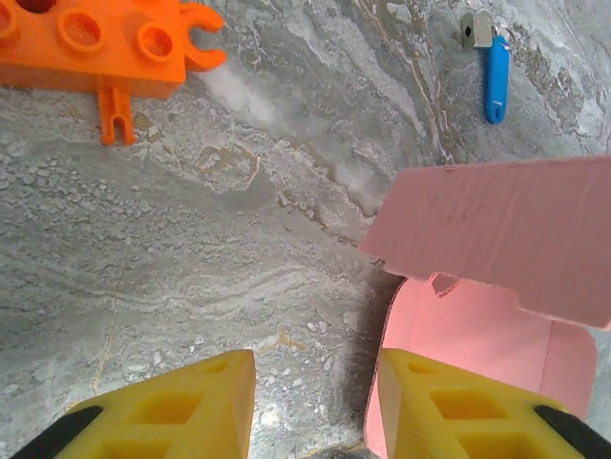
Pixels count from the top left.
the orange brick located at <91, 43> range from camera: 8.7 cm
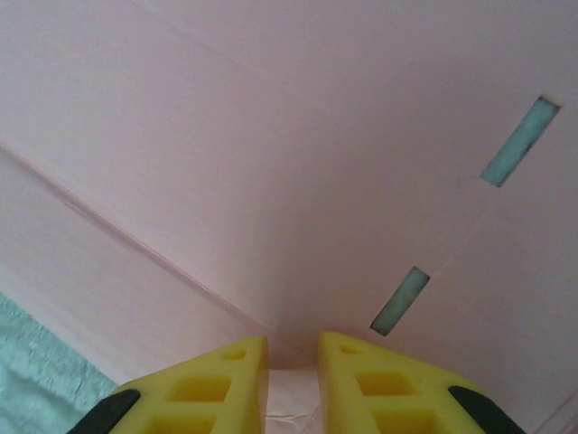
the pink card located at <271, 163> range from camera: 9.1 cm
